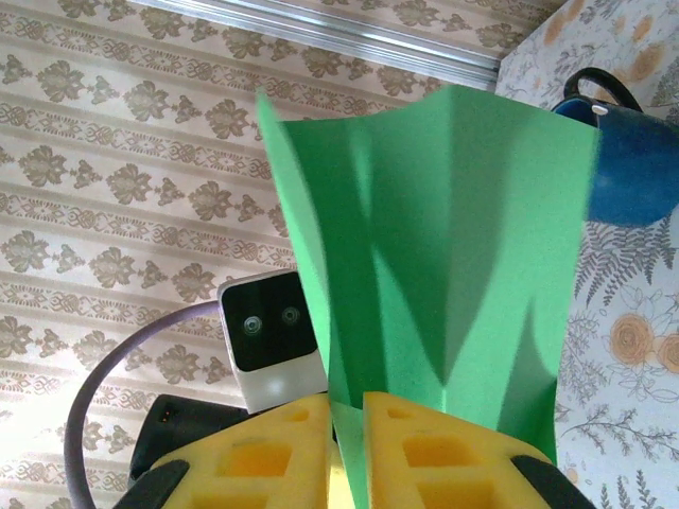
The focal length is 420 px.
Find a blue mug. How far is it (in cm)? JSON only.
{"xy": [637, 159], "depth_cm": 28.0}
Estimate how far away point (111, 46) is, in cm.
68.8
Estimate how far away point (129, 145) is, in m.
0.692
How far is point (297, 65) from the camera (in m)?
0.713
